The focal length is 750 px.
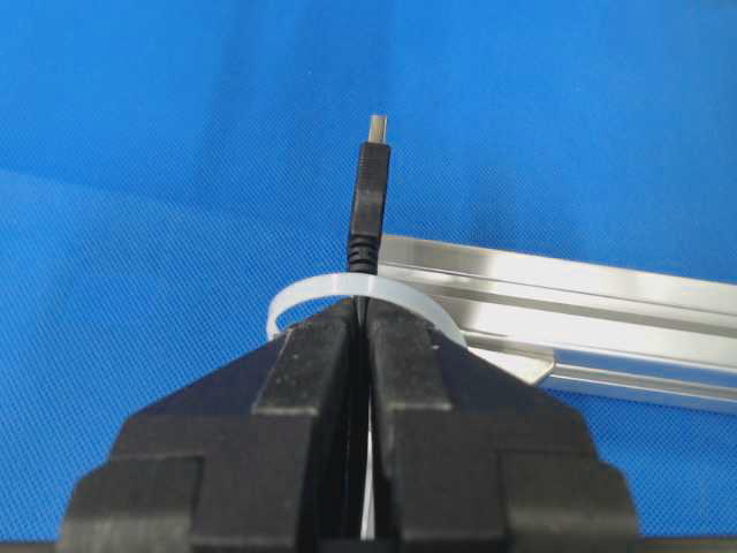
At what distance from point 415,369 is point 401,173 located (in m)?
0.155

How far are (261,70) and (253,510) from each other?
22.4 cm

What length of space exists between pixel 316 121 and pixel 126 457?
198mm

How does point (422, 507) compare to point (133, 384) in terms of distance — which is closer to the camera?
point (422, 507)

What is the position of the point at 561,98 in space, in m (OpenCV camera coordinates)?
(0.072, -0.069, 0.273)

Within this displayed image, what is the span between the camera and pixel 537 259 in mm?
206

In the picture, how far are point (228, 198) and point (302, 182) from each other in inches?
0.96

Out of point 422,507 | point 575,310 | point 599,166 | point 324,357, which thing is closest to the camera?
point 422,507

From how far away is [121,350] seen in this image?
0.210 metres

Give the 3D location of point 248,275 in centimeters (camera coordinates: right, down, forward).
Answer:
(-3.5, -0.3, 22.5)

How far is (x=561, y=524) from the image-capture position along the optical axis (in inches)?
2.66

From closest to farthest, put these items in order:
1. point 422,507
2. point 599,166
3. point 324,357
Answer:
point 422,507 → point 324,357 → point 599,166

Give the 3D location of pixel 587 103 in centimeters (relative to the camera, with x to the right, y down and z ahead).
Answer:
(8.2, -6.7, 27.3)

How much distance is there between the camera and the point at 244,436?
78 millimetres

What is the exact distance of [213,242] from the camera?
23.0 cm

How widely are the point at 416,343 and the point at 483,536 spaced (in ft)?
0.166

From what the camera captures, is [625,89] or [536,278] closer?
[536,278]

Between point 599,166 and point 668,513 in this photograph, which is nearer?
point 668,513

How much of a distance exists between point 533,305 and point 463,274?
0.021 meters

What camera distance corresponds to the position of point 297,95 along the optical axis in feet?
0.864

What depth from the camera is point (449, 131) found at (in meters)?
0.260

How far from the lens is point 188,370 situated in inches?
8.20

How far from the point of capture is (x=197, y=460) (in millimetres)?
74
